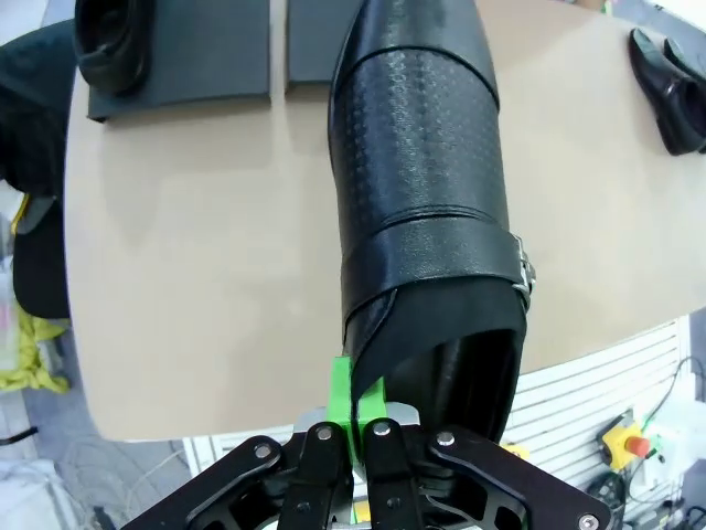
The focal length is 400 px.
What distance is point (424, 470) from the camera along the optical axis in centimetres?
9.7

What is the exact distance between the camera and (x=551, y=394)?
634mm

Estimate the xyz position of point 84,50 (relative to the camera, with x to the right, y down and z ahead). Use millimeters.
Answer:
(-248, -204, 269)

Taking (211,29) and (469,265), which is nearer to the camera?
(469,265)

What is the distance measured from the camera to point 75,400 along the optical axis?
3.980ft

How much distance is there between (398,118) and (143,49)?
0.359 meters

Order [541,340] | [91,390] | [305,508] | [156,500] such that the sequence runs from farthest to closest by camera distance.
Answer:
[156,500] → [541,340] → [91,390] → [305,508]

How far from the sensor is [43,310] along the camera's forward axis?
85.1 centimetres

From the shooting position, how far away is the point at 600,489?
60.9 cm

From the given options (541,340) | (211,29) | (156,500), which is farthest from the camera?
(156,500)

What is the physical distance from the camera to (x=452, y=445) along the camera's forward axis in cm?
9.7

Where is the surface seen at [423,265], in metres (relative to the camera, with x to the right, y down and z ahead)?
(0.020, -0.002, 0.117)

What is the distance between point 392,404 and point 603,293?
521 mm

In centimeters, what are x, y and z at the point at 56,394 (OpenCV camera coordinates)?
(-114.6, 47.4, 119.9)

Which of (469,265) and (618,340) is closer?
(469,265)

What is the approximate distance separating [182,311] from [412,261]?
0.372 metres

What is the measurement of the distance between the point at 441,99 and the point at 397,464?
0.386ft

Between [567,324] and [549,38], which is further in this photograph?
[549,38]

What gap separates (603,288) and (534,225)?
15.2 centimetres

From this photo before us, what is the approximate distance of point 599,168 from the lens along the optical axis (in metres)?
0.522

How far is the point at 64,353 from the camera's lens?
3.940 feet

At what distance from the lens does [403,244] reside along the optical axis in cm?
12.1

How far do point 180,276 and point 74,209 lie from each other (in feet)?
0.559
